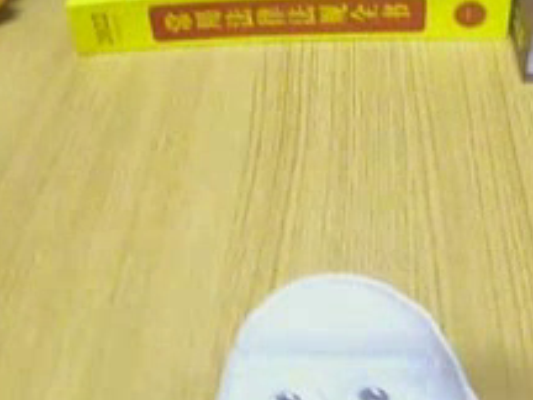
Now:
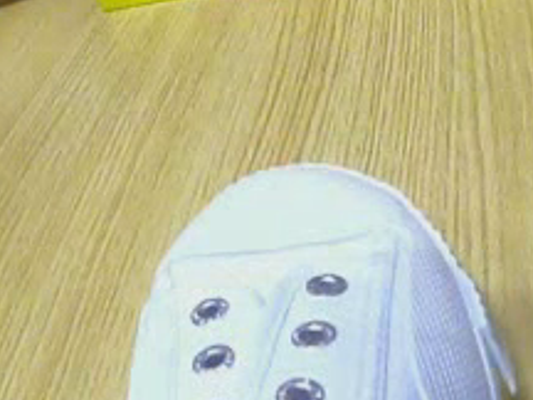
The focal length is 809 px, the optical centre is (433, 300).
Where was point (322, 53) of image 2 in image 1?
[291, 123]
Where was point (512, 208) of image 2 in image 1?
[458, 278]
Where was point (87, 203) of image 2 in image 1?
[97, 248]
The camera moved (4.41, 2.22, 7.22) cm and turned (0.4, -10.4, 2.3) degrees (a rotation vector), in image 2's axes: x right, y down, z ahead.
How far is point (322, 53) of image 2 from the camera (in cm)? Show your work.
Match in image 1: (291, 123)
Lens distortion: too large to triangulate
Estimated depth ≈ 32.3 cm
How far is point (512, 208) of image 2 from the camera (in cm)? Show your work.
Match in image 1: (458, 278)
Lens distortion: too large to triangulate
Estimated depth ≈ 24.4 cm
